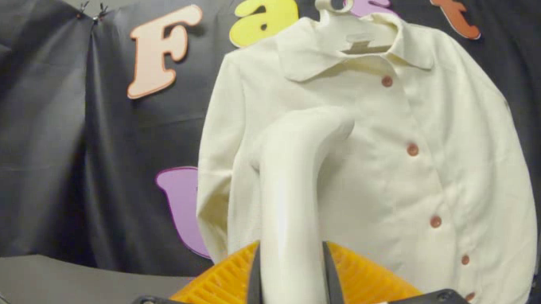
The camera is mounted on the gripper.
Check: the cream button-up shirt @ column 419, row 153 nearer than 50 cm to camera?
Yep.
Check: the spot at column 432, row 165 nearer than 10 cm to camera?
Nope.
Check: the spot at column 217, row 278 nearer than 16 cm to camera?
Yep.
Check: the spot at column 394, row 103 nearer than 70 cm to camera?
Yep.
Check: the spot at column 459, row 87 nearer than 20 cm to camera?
Nope.
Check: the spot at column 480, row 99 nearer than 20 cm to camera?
Nope.
